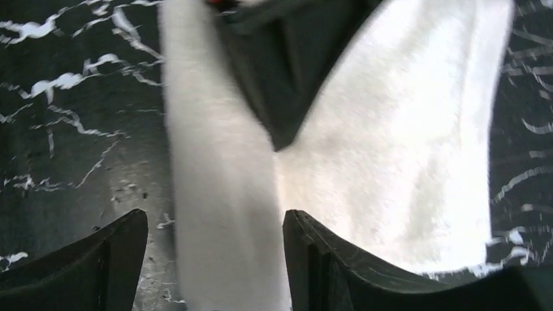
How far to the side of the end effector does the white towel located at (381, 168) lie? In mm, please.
right 93

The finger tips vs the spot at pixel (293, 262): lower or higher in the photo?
higher

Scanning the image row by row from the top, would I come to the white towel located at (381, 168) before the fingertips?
yes

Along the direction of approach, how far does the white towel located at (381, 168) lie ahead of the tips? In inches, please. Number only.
1.8

